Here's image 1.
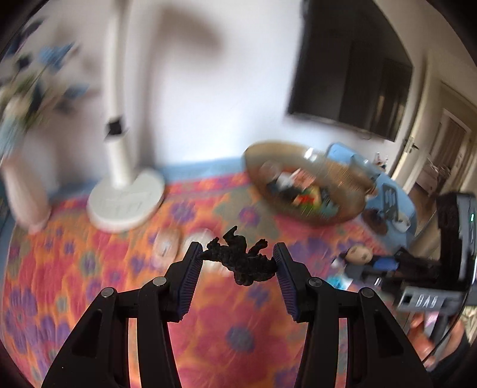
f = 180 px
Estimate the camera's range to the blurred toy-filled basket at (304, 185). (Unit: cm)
~39.5 cm
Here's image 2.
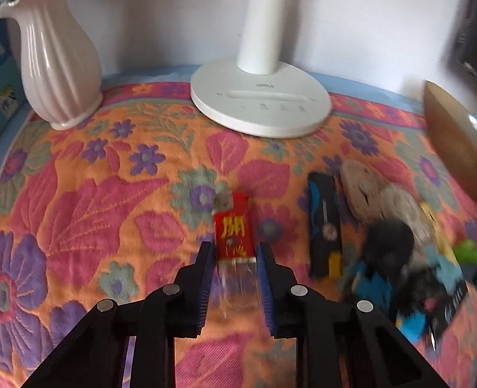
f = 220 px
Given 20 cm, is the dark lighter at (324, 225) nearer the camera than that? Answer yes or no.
yes
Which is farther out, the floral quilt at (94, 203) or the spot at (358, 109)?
the spot at (358, 109)
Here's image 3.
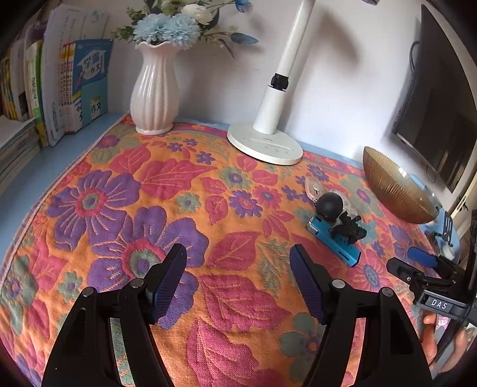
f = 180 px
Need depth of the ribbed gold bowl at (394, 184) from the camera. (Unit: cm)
~25.0 cm
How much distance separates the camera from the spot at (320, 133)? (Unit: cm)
~46.0 cm
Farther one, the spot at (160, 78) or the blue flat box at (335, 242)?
the spot at (160, 78)
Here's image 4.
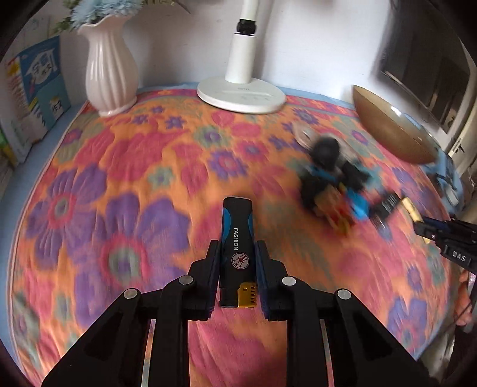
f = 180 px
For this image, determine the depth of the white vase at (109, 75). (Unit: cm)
~16.8 cm
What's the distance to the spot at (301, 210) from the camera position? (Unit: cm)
~15.8 cm
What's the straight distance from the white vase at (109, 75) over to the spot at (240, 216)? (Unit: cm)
~26.7 cm
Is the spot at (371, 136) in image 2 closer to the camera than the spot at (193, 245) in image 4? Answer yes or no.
no
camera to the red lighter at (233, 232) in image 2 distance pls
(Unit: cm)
~12.8 cm
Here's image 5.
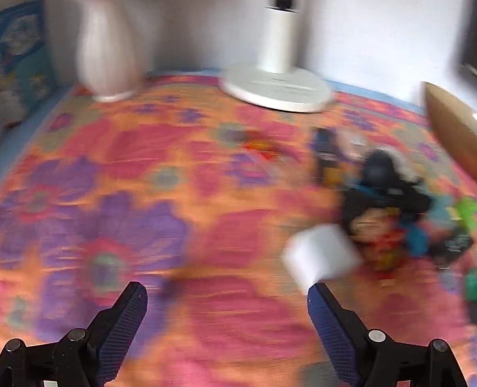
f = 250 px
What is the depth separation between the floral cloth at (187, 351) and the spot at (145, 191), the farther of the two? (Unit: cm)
~7.1 cm
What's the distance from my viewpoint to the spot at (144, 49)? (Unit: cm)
~27.2 cm
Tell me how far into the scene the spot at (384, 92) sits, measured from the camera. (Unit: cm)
~43.2 cm
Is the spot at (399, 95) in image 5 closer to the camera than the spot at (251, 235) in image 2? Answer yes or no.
no
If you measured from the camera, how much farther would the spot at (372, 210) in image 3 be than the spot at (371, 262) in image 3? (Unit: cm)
~10.0 cm
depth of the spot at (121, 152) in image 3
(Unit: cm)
~22.7 cm
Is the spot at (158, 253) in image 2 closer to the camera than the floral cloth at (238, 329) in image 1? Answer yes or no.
yes
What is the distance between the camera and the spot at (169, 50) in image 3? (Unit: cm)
~19.8 cm
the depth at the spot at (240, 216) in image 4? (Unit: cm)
~12.8 cm
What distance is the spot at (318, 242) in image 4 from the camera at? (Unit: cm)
~14.0 cm
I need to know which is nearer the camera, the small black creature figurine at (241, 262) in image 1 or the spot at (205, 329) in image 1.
the small black creature figurine at (241, 262) in image 1
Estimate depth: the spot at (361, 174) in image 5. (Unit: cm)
~18.5 cm
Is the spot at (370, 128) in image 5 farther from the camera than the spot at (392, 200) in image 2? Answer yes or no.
yes
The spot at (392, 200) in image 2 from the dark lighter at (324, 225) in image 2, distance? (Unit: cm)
~7.5 cm
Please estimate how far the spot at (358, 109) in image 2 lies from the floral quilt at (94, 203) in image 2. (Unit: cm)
~30.5 cm
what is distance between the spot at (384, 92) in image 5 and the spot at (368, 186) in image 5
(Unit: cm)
~39.8 cm
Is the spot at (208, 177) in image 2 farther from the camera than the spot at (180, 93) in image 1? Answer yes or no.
no
